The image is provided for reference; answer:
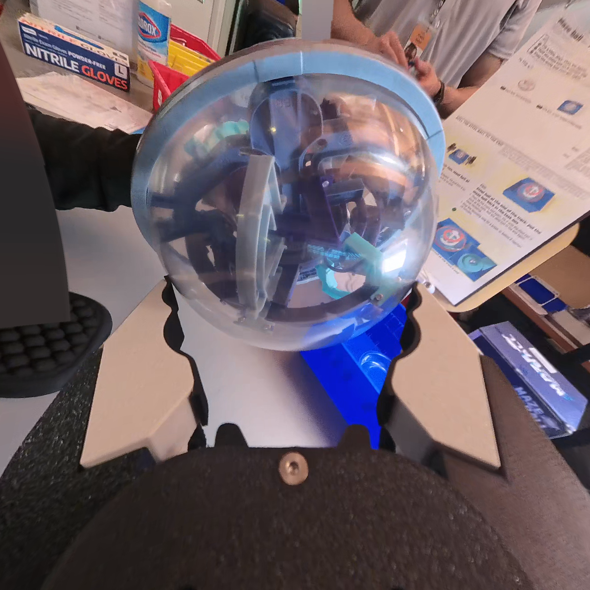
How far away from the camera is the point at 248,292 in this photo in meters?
0.101

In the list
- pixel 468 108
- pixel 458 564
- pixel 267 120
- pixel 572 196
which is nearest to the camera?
pixel 458 564

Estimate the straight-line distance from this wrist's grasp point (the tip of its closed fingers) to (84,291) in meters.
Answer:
0.341

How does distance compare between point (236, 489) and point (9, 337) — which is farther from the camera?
point (9, 337)

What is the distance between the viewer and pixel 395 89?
86 millimetres

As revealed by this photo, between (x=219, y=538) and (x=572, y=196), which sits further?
(x=572, y=196)

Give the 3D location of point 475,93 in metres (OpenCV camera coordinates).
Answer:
(0.336, -0.374, 0.460)

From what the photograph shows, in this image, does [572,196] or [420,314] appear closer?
[420,314]

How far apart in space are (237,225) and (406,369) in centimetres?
7.5

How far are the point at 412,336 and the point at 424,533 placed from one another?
0.064 metres

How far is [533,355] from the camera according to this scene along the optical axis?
456 millimetres

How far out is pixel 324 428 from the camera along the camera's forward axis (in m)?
0.361

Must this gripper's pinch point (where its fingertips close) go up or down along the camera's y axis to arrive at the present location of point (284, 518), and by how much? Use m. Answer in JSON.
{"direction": "down", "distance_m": 0.053}

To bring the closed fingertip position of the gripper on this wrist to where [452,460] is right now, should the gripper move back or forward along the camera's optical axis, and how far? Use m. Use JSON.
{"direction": "back", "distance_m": 0.098}

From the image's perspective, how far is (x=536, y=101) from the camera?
41.9cm

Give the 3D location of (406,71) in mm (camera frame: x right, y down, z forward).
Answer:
(37, -74, 83)

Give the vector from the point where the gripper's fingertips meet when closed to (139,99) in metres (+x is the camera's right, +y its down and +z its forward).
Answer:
(-0.450, -0.549, 0.562)

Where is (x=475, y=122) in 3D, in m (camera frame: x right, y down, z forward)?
(0.331, -0.318, 0.455)

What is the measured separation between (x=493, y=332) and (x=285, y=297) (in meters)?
0.493

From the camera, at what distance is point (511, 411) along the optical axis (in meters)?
0.064

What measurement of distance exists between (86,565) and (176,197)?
0.324 feet

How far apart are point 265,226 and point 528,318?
1701mm

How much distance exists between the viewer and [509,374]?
1.288ft

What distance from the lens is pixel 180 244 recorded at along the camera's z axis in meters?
0.101

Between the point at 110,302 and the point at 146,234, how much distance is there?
30.5 cm

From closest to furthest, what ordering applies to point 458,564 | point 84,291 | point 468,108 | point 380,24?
1. point 458,564
2. point 84,291
3. point 468,108
4. point 380,24

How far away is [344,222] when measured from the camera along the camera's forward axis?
0.312ft
